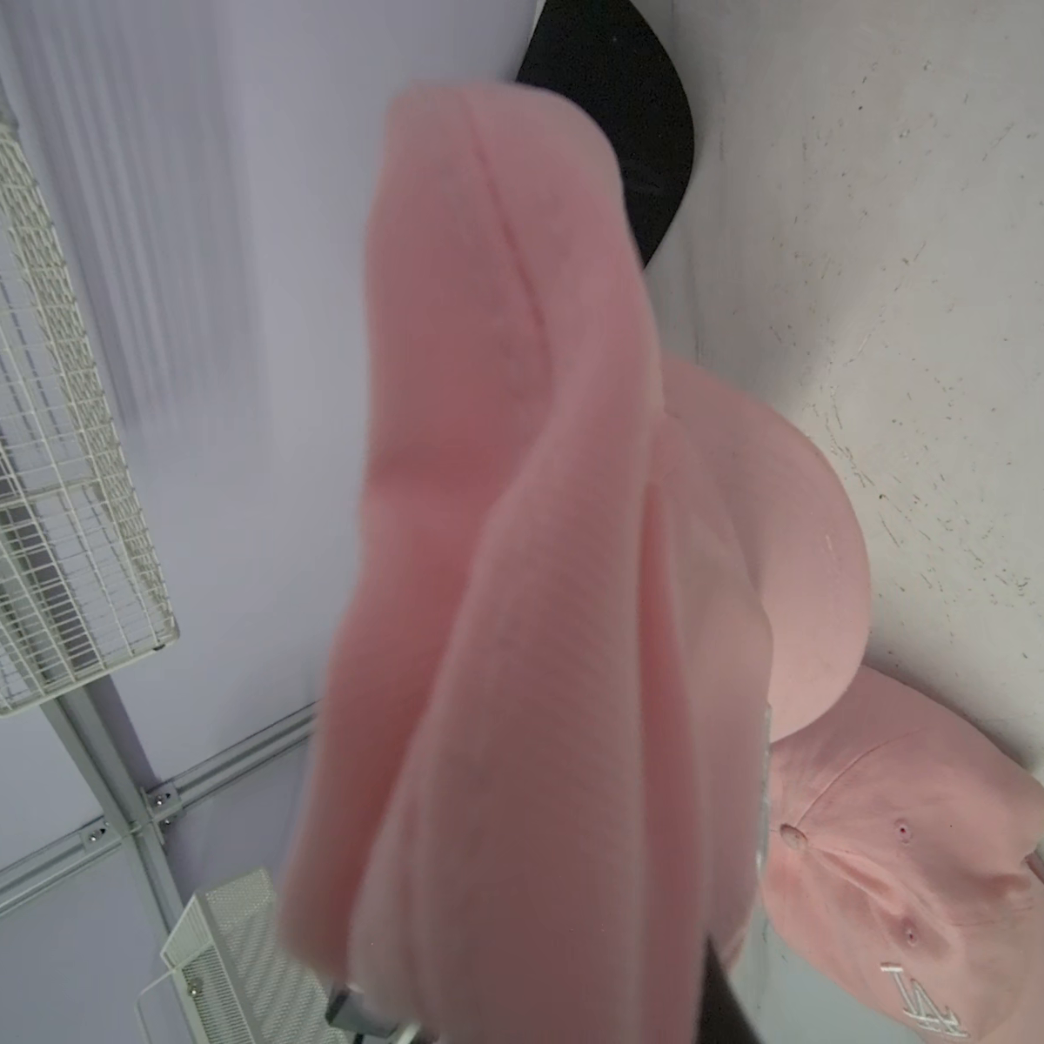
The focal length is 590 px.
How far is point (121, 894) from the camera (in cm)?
64.8
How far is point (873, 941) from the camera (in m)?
0.32
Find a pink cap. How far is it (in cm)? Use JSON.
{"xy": [912, 900], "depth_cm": 29.6}
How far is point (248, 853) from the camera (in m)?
0.71
